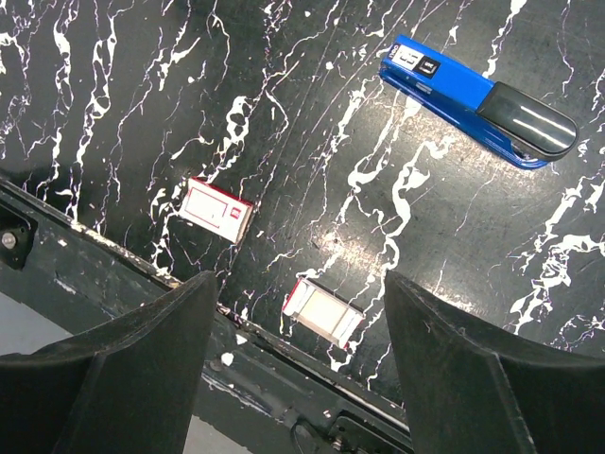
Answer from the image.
claw tip to the small box located at (209, 207) distance (centimetres) ... 23.4
